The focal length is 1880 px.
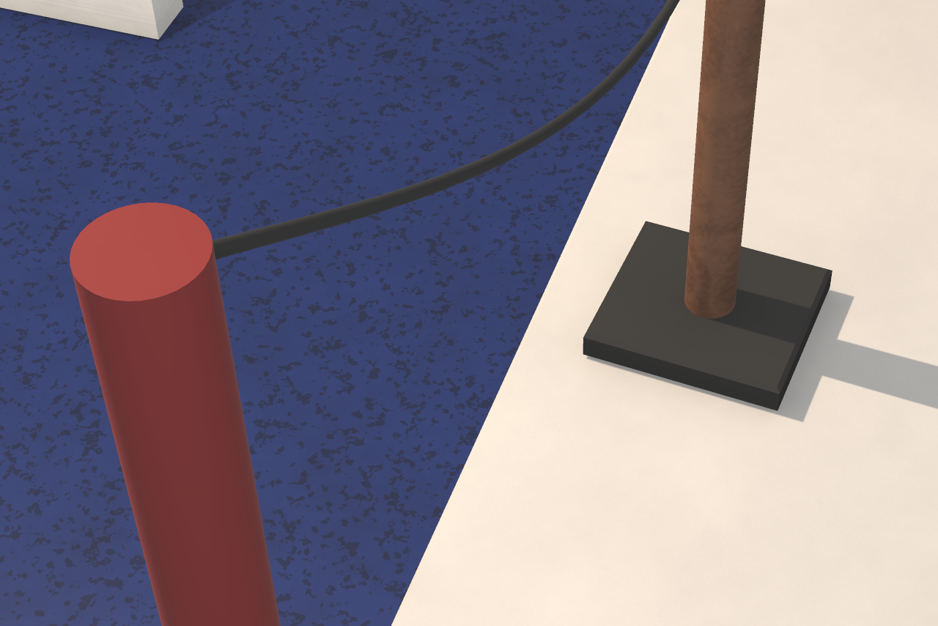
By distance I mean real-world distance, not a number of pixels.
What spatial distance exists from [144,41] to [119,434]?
1809 millimetres

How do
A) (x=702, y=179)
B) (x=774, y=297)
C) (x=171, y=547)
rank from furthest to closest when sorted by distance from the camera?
(x=774, y=297) > (x=702, y=179) > (x=171, y=547)

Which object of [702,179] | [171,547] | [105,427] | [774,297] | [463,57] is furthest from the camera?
[463,57]

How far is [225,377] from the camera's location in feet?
1.152

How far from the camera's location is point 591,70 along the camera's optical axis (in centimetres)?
204.8

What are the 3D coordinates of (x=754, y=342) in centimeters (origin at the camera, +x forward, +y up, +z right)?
(83.1, -1.3, 12.6)

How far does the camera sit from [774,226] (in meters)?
0.904

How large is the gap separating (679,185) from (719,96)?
6.96 inches

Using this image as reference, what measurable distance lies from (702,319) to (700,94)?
122 millimetres

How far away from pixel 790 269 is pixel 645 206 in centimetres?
8.8

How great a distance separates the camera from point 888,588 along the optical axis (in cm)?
75.5

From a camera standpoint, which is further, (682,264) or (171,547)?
(682,264)

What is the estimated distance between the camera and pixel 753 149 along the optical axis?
3.097 feet

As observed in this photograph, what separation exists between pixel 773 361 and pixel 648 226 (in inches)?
3.96

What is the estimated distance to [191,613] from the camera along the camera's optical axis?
39.1 centimetres

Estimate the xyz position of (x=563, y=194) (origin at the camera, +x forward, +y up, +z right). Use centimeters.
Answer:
(190.9, 12.0, 9.6)

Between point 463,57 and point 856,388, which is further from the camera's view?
point 463,57

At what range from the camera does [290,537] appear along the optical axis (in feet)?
5.294

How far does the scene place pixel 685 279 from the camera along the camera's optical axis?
0.860m

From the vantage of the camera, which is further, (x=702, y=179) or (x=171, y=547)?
(x=702, y=179)

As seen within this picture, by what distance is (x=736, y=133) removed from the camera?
0.766m

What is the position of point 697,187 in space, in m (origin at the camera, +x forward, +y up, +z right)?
(0.794, 0.053, 0.096)

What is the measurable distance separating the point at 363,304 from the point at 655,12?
0.551 metres
